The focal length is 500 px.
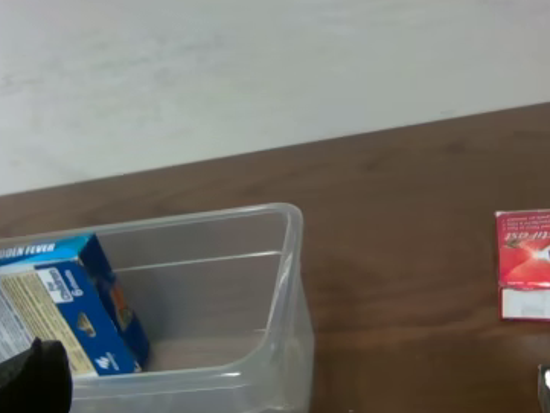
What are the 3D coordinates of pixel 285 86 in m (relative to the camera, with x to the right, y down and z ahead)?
(0.014, -0.144, 0.590)

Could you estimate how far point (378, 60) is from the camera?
22.21 inches

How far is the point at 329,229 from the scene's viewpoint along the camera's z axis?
0.449 m

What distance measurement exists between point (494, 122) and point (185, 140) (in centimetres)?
37.7

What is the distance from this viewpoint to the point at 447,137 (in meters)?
0.550

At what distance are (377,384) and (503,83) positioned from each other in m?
0.425

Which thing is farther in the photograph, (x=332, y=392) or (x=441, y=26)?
(x=441, y=26)

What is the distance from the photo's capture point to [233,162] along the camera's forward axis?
627 mm

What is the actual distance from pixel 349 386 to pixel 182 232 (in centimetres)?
13.9

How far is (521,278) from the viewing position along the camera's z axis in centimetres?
28.9

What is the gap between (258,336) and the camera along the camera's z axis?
345mm

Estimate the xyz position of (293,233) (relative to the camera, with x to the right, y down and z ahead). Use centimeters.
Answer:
(1.0, 1.5, 26.3)

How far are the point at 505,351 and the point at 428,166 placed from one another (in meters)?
0.249

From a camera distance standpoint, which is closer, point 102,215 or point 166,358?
point 166,358

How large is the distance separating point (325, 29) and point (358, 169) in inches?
6.49

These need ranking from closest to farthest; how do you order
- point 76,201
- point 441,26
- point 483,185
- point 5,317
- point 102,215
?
point 5,317 < point 483,185 < point 441,26 < point 102,215 < point 76,201

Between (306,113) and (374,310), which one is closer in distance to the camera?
(374,310)

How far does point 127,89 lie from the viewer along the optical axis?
2.003 ft

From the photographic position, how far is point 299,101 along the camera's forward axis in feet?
1.965

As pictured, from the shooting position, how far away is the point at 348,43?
559mm

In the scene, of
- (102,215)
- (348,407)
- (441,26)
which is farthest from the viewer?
(102,215)

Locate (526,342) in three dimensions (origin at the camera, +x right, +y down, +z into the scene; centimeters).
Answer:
(15.4, 8.3, 29.0)

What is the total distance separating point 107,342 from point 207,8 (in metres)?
0.387
